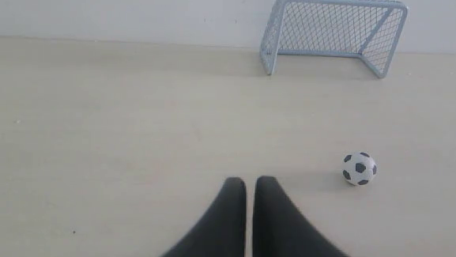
I'd like to know the width of the ball. 3.3 centimetres
Along the viewing direction, how far away is the ball? 39.7 centimetres
Guess how far the goal is from the lens. 67.4 centimetres
